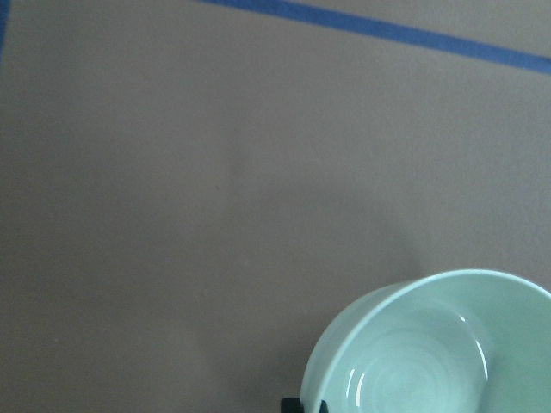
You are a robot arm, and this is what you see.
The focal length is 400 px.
the depth at the bowl at (430, 353)? Use mm. -> 209 millimeters
What depth would a depth sensor at the camera report for the spot at pixel (170, 157)? Use mm. -> 202 millimeters
Not the pixel distance, the real one: how far is the bowl at (430, 353) from the spot at pixel (239, 377)? Use mm. -> 100 millimeters
Let me check the distance from the spot at pixel (191, 254) to the spot at pixel (403, 125). Use mm. -> 132 millimeters
So how far away from us is the spot at pixel (46, 292) in this picture? Use mm. -> 191 millimeters
